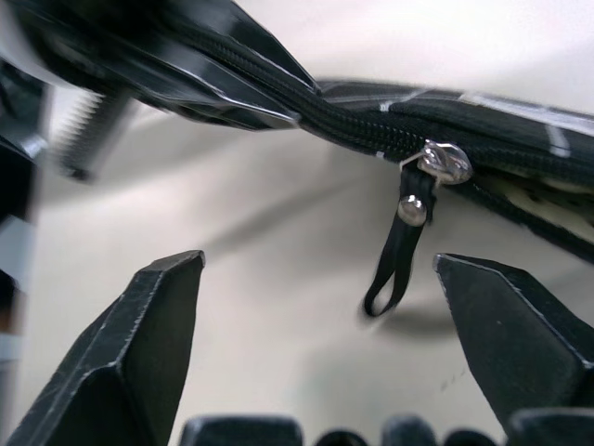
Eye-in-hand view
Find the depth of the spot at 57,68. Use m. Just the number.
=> 0.125
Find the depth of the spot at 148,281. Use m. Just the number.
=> 0.072
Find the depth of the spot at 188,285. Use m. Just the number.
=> 0.087
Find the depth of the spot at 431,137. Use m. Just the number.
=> 0.109
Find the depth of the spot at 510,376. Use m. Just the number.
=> 0.071
